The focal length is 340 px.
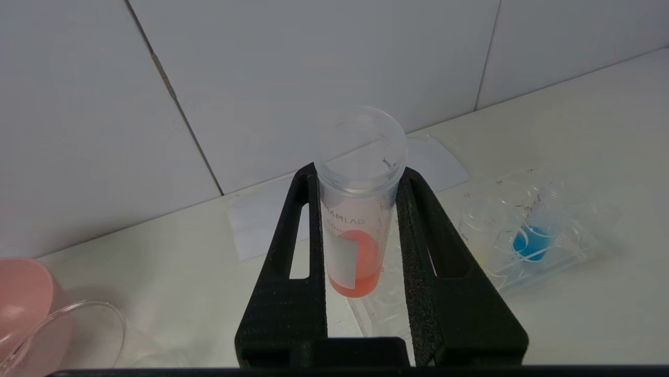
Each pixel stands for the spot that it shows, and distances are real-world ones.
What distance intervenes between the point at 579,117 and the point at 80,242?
0.71 m

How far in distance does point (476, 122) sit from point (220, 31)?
0.38 m

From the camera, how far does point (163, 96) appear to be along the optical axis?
34.2cm

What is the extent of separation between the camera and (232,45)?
334 millimetres

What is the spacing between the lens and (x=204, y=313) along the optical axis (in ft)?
1.13

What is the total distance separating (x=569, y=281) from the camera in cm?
32.6

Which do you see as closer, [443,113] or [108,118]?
[108,118]

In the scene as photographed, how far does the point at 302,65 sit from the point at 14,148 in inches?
11.65

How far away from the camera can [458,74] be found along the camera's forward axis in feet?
1.53

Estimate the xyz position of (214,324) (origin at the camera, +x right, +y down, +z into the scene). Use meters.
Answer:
(-0.117, 0.138, 0.334)

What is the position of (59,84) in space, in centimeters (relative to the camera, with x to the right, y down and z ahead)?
(-24.5, -9.1, 30.1)

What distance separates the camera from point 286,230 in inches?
3.86

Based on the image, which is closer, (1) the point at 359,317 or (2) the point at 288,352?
(2) the point at 288,352

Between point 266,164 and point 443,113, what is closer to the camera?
point 266,164

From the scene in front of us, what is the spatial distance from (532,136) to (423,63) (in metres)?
0.19

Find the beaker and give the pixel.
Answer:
(68, 334)

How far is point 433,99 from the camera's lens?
47.8 cm

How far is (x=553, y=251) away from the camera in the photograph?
0.35m

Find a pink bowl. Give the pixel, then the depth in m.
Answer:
(23, 298), 0.339 m
